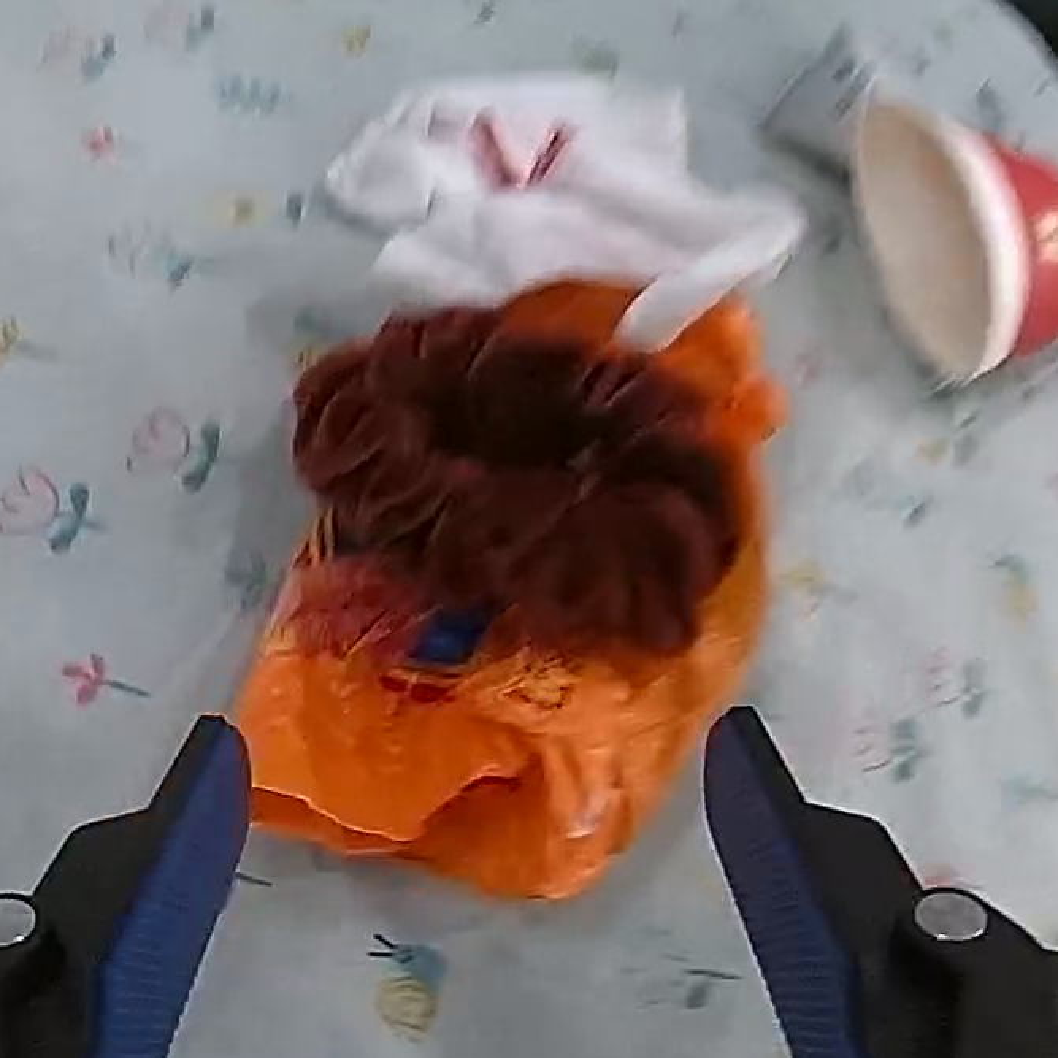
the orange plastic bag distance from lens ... 16.1 centimeters
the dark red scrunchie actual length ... 9.1 centimeters
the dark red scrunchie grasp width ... 5.4 centimeters
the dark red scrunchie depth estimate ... 17.8 centimeters
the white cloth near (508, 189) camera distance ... 21.5 centimeters
